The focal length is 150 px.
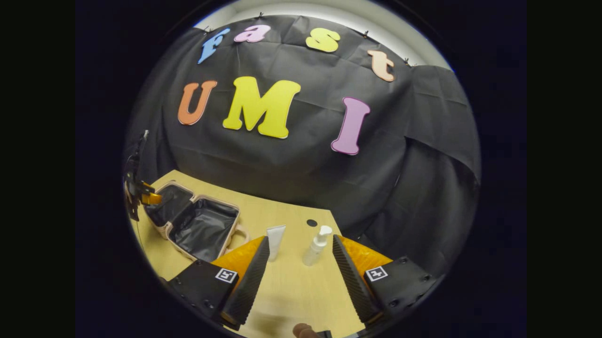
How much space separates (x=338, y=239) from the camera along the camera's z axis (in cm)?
13.0

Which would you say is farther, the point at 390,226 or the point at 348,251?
the point at 390,226

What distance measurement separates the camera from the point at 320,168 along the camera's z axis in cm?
74.3

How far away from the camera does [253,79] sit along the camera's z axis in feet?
1.890

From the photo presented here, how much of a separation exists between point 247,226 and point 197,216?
23.2cm

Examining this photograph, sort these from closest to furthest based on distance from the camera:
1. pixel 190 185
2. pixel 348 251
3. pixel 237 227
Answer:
pixel 348 251 → pixel 237 227 → pixel 190 185

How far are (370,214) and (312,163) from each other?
59.6 centimetres

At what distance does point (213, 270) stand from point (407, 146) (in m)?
1.056

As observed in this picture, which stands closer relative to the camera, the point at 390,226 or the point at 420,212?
the point at 420,212

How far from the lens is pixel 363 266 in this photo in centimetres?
7.8

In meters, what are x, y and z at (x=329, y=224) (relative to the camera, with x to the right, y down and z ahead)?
(0.141, 0.301, 0.695)

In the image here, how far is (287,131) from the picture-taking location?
66.1cm

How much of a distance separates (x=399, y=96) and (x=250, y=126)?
2.899 feet

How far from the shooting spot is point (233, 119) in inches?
25.00

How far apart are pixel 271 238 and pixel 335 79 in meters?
0.813

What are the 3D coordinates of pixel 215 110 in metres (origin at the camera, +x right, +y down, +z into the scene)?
(-0.462, -0.372, 0.625)

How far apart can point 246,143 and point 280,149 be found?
17.3 centimetres

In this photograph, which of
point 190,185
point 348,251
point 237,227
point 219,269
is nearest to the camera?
point 219,269

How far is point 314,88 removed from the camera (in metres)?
0.605

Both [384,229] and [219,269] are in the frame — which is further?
[384,229]

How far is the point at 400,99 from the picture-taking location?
652mm

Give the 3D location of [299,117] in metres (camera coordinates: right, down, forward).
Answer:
(-0.012, -0.285, 0.641)

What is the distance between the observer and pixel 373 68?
0.569 metres
